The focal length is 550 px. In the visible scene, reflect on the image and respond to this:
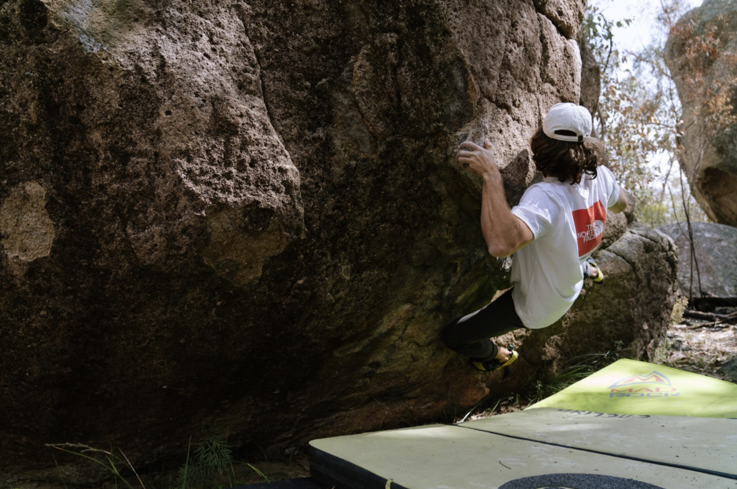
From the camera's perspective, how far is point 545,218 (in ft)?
7.84

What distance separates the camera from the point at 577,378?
388 cm

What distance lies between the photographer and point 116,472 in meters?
2.36

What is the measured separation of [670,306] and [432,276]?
276 cm

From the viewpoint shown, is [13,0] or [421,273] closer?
[13,0]

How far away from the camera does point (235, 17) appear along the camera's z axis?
2205 mm

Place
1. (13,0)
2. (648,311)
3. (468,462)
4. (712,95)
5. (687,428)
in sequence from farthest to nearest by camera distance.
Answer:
(712,95) → (648,311) → (687,428) → (468,462) → (13,0)

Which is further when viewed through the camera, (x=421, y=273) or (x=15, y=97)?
(x=421, y=273)

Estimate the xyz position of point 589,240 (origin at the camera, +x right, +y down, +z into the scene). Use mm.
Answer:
(1064, -19, 2662)

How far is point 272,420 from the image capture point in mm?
2807

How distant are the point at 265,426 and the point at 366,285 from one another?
90 cm

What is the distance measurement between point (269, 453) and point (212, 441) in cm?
34

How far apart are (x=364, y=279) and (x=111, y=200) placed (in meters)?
1.15

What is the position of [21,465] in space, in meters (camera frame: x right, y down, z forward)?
(-1.49, 0.95, 2.37)

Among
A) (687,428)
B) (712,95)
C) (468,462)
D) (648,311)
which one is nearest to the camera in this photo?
(468,462)

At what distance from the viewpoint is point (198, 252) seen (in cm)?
211

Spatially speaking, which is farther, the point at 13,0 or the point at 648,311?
the point at 648,311

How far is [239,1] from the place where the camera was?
7.30 ft

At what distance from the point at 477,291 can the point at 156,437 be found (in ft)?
5.93

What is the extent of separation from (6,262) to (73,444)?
0.83 metres

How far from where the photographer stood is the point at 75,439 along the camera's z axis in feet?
7.74

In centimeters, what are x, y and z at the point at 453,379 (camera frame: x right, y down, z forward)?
(51, 81, 330)

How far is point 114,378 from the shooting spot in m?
2.28
